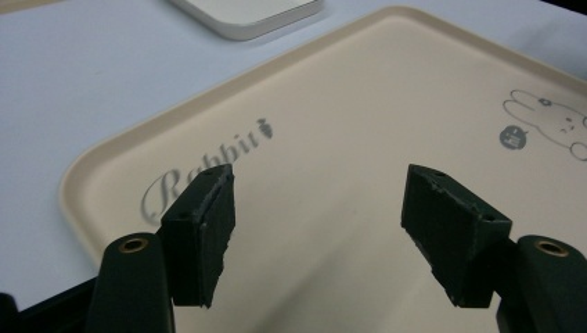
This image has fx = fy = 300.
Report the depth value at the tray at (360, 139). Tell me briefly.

The tray at (360, 139) is at a depth of 22.6 centimeters.

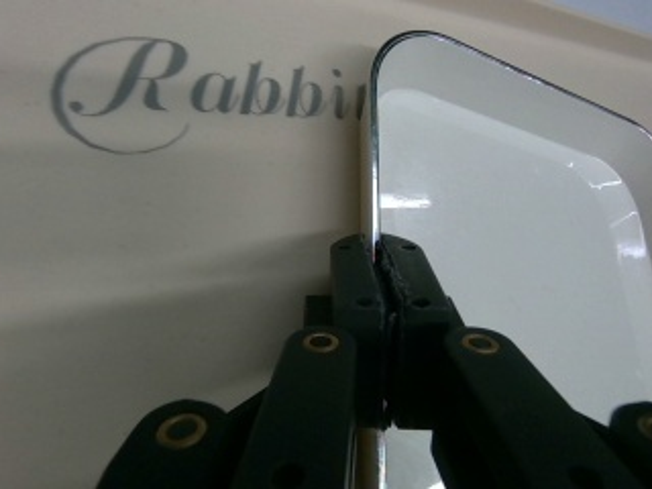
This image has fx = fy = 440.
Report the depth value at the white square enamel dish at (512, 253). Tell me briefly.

The white square enamel dish at (512, 253) is at a depth of 16.2 centimeters.

